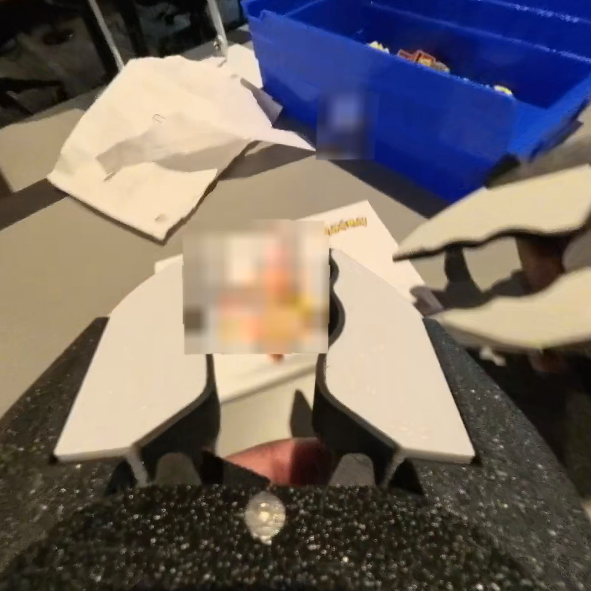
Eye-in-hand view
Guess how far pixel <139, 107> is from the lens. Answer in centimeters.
Around 33.5 cm.
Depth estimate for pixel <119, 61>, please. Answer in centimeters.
Around 40.0 cm.
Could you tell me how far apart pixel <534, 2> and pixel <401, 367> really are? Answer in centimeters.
Around 44.7 cm.
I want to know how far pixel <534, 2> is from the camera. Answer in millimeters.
Around 340 mm.
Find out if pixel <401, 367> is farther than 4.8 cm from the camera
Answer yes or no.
Yes.
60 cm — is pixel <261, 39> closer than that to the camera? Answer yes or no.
Yes.
